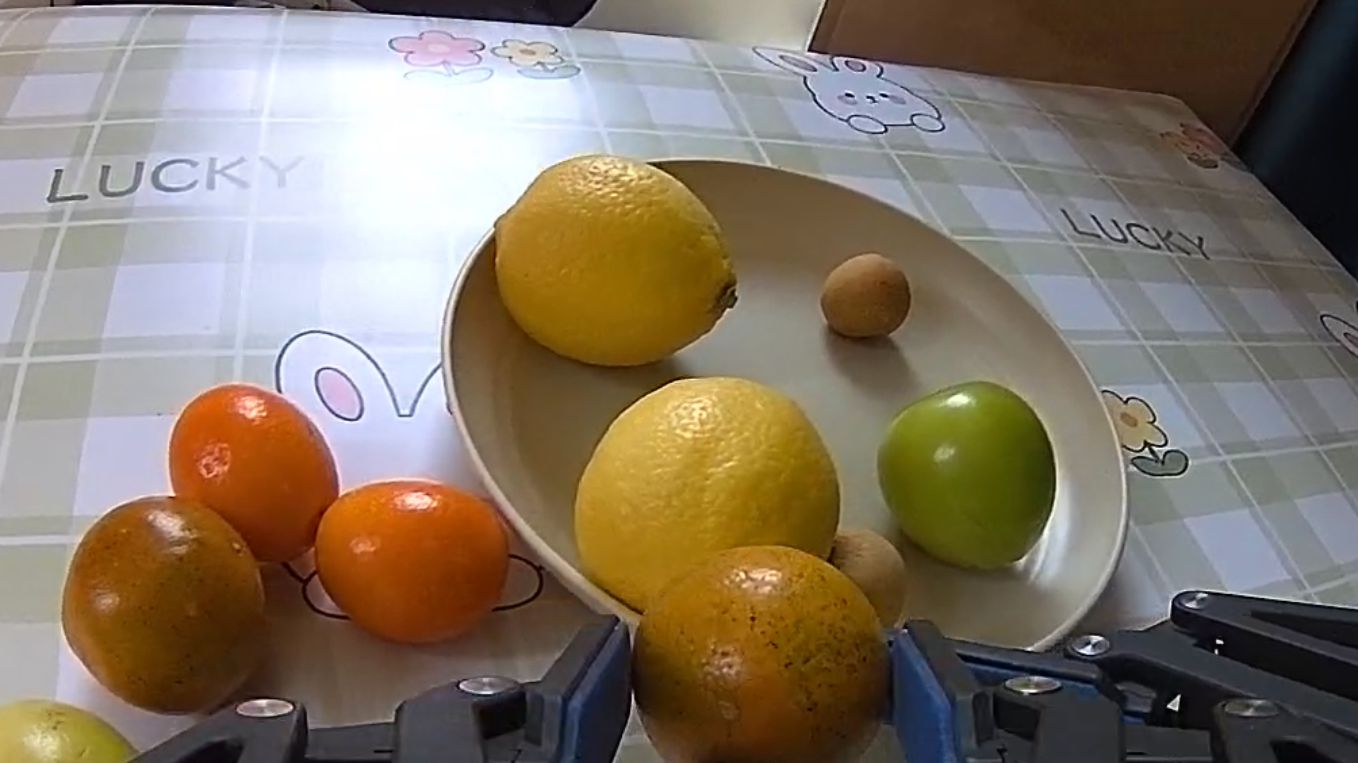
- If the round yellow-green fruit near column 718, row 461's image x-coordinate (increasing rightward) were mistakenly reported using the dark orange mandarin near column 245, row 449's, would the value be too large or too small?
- too small
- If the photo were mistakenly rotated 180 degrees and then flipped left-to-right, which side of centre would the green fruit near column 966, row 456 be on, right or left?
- right
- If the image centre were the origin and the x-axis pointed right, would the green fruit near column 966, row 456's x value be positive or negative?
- positive
